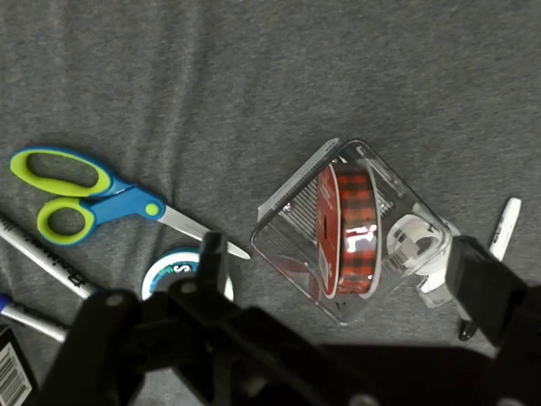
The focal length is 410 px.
Verify: point 22,204 has smaller depth from the camera than the spool located at 355,232. Write 1 for yes and 0 for no.
0

How much distance separates the camera from point 362,30 in millimeters?
311

camera to point 115,250 distance pls
Give it in millimeters.
354

If I'm looking through this camera, how far away is point 312,61 in millimeters?
316

